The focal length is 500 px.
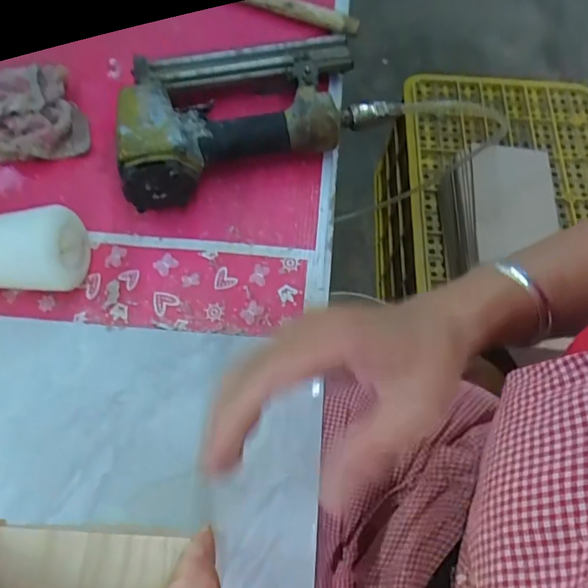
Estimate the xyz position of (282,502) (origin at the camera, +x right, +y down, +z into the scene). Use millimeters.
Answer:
(-8, 145, 346)

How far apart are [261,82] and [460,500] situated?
40.0 cm

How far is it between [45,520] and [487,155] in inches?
27.73

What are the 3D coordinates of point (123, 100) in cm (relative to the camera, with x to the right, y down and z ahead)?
(-14.2, -16.1, 41.5)

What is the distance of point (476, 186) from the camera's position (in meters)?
0.75

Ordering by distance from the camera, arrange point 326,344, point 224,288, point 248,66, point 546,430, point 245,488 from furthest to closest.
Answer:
point 248,66, point 224,288, point 245,488, point 326,344, point 546,430

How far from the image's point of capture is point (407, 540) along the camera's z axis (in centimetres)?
36.7

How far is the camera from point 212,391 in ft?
1.20

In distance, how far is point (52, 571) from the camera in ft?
0.70

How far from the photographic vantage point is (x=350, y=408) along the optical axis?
23.6 cm

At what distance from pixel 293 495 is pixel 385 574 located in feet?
0.31

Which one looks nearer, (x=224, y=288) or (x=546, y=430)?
(x=546, y=430)

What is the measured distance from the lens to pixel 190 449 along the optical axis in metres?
0.35

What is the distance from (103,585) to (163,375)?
0.17 metres

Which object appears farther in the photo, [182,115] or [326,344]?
[182,115]

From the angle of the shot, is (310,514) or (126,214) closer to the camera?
(310,514)

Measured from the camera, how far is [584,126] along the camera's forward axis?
100.7 cm

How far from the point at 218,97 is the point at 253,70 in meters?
0.04

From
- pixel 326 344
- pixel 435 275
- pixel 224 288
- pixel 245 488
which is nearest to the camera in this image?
pixel 326 344

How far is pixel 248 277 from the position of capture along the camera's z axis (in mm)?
419

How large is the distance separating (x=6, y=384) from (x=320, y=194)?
29.7cm

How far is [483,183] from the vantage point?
76.0 cm

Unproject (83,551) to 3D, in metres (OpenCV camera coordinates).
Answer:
(-0.092, 0.113, 0.218)
